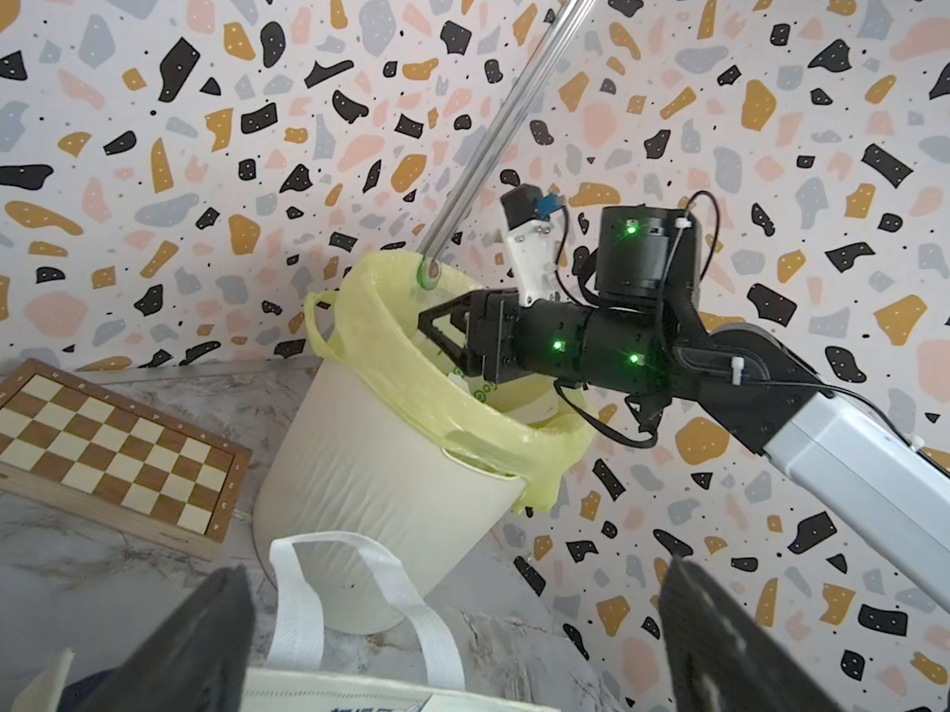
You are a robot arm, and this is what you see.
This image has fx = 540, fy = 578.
1. Where does the bag at <299, 705> sit laterally compared with the fingertips?
1. right: 64 millimetres 2. left: 64 millimetres
2
2. how far is the bag at <299, 705> off the gripper line vertically in the hand cam
1. up: 152 millimetres 2. down: 152 millimetres
2
3. What distance separates the bag at <299, 705> from the camera?
1. 218 millimetres 2. 381 millimetres
1
